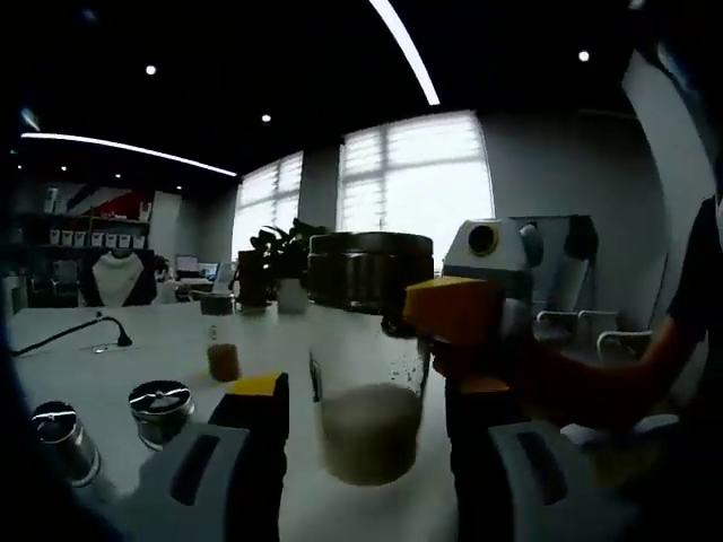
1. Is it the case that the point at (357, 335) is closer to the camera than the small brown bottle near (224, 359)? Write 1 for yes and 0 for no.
1
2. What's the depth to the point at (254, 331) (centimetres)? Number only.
55.7
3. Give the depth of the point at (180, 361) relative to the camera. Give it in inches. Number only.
11.2
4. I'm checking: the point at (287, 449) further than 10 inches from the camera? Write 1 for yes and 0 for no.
0
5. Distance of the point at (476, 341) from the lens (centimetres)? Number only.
8.0
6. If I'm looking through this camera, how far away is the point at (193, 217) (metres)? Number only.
4.078
